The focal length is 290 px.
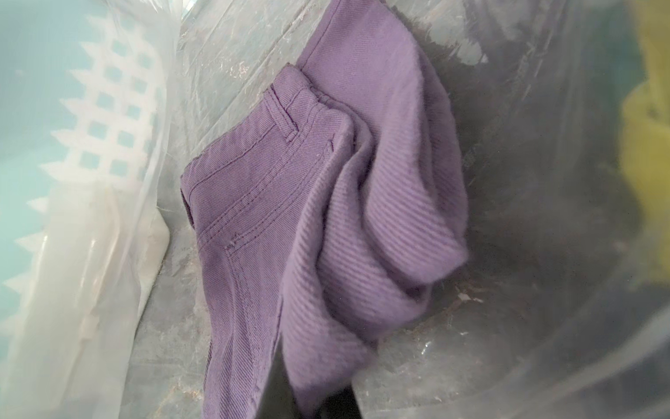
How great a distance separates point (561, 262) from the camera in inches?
5.50

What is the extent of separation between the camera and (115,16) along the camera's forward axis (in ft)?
1.839

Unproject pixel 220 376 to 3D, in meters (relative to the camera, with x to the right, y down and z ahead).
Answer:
(-0.092, 0.123, 0.236)

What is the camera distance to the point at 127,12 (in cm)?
57.3

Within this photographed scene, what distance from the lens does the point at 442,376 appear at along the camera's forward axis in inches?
6.40

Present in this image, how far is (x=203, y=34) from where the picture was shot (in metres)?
0.476

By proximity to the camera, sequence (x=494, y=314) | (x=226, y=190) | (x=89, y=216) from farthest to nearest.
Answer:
(x=89, y=216) → (x=226, y=190) → (x=494, y=314)

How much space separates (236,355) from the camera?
0.236 metres

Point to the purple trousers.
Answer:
(304,202)

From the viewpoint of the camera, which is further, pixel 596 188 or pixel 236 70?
pixel 236 70

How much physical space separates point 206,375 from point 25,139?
0.516 meters

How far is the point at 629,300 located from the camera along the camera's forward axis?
0.413 ft

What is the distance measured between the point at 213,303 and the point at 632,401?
261 millimetres

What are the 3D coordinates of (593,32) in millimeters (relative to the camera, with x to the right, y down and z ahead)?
(121, -78, 143)

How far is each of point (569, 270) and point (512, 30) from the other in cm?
12.0

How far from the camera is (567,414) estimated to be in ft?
0.435

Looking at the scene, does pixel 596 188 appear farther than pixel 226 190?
No

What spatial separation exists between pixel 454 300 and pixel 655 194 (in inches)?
3.47
